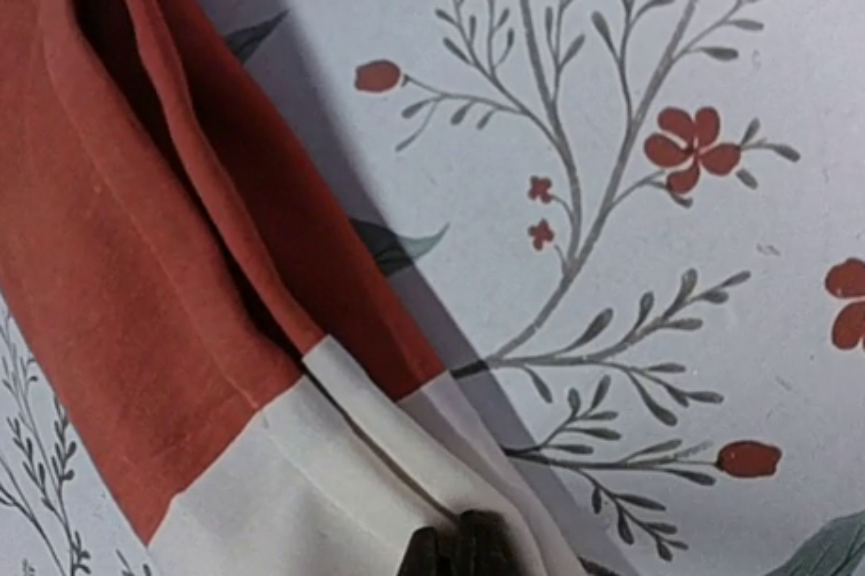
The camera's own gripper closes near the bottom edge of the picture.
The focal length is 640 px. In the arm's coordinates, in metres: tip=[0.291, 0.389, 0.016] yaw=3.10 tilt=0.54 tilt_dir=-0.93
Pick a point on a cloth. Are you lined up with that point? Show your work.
Cloth: pixel (227, 349)
Spot straight below the gripper: (470, 531)
Error right in the picture: about -0.037 m
Error up in the picture: about 0.032 m
Picture right, in the arm's axes = (cos(yaw), sin(yaw)) = (cos(3.10), sin(3.10)) = (-0.999, 0.042)
Picture up, in the arm's axes = (-sin(yaw), cos(yaw)) = (-0.042, -0.999)
Move = error right * picture right + error up * picture up = -0.037 * (-0.999, 0.042) + 0.032 * (-0.042, -0.999) = (0.036, -0.034) m
Target = tip + move = (0.291, 0.389) + (0.036, -0.034) = (0.327, 0.355) m
Distance to move = sqrt(0.036^2 + (-0.034)^2) = 0.050 m
Lined up (within 0.02 m)? 0.050 >= 0.02, so no
